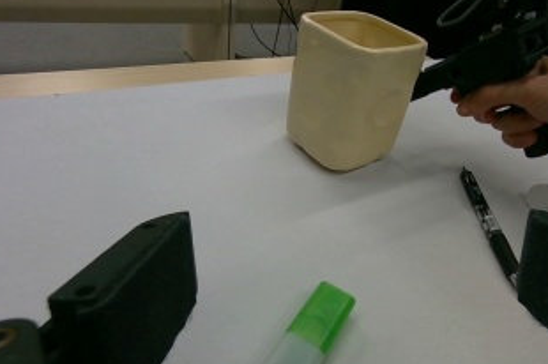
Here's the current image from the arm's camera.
(1) A vertical partition drawn in the image halfway between the cup located at <359, 55> and the pen located at <492, 228> splits the picture in two. Which part holds the pen located at <492, 228>: right or left?
Solution: right
(2) A tool is carried from the pen located at <492, 228> straight over to the cup located at <359, 55>. Does it head left or right in the picture?
Solution: left
